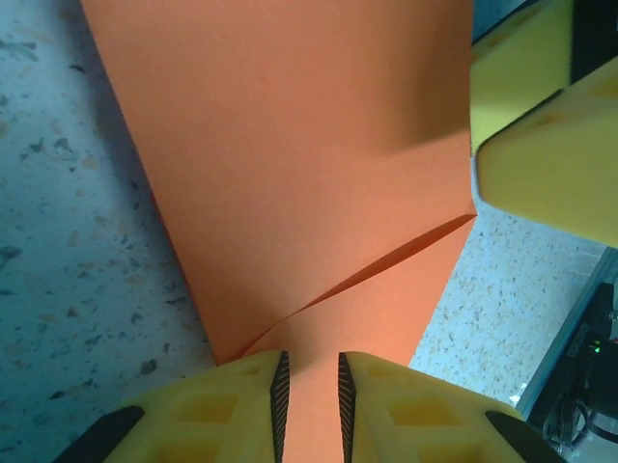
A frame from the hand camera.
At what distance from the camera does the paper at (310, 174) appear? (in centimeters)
about 9.5 centimeters
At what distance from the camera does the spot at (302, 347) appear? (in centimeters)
about 10.5 centimeters
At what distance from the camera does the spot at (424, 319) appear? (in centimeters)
about 14.6 centimeters
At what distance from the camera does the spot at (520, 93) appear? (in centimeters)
about 12.8 centimeters
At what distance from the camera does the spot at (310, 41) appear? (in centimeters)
about 8.8 centimeters
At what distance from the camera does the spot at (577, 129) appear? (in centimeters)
about 6.9 centimeters
